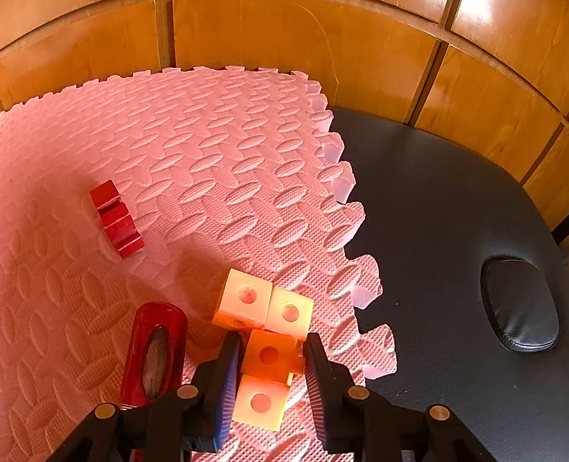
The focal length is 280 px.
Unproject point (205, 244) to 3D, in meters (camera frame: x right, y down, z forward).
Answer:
(-0.047, 0.007, 0.157)

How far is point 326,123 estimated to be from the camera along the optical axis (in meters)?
0.274

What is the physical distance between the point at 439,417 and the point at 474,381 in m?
0.148

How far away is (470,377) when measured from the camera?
151 mm

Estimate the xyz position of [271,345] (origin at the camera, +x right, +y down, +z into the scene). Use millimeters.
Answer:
(-5, 46, 104)

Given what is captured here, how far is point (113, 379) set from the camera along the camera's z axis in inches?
3.96

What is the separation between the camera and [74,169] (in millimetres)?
185

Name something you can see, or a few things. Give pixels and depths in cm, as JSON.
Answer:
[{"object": "red notched block", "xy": [118, 219], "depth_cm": 12.2}, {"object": "orange holed block", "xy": [269, 355], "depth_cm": 10.3}]

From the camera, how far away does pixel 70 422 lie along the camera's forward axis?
0.260ft

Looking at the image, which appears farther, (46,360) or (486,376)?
(486,376)

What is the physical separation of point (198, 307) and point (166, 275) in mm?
28

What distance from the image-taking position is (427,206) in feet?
0.833

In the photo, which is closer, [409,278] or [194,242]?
[194,242]

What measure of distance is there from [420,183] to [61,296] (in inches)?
13.15

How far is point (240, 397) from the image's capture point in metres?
0.095

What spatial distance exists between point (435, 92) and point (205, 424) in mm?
495

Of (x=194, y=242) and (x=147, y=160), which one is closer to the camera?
(x=194, y=242)

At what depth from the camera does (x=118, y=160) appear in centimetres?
19.5
